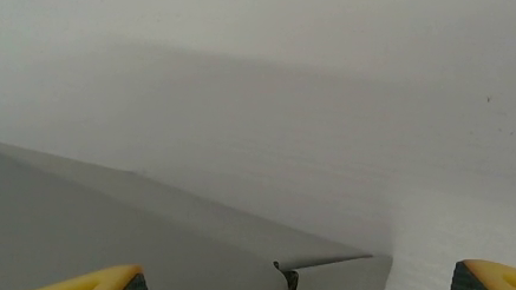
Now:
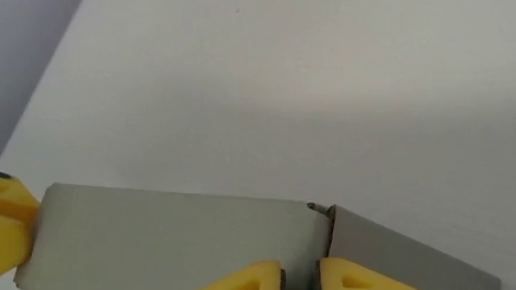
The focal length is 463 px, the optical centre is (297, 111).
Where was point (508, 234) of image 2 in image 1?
[383, 171]
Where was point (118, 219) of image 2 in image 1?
[25, 217]
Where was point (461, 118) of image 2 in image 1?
[337, 73]
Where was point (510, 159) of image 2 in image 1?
[381, 108]
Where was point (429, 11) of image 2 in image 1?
out of view
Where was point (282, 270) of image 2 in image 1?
on the gripper
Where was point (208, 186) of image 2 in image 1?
[80, 152]
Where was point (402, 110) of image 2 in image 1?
[282, 66]
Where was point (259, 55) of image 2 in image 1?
[120, 7]
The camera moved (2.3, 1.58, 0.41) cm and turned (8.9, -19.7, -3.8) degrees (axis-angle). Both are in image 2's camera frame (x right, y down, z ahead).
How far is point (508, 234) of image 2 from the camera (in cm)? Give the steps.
Same point in image 1: (383, 171)
Lens distortion: small
With the camera's turn undone = (383, 171) rotated by (-8.9, 19.7, 3.8) degrees = (566, 273)
Shift in x = 566 - 508 = 58 px
Pixels from centre = 566 - 297 = 269 px
Depth = (focal length × move right - pixels from centre × move ahead) / shift = (463 × 2.3 - 269 × 0.41) / 58 = (1064.9 - 110.29) / 58 = 954.61 / 58 = 16.5 cm
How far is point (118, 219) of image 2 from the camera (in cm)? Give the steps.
Same point in image 1: (25, 217)
Lens distortion: small
With the camera's turn undone = (25, 217) rotated by (-8.9, 19.7, 3.8) degrees = (195, 265)
Shift in x = 195 - 118 = 77 px
Pixels from centre = 195 - 297 = -102 px
Depth = (focal length × move right - pixels from centre × move ahead) / shift = (463 × 2.3 - (-102) × 0.41) / 77 = (1064.9 - (-41.82)) / 77 = 1106.72 / 77 = 14.4 cm
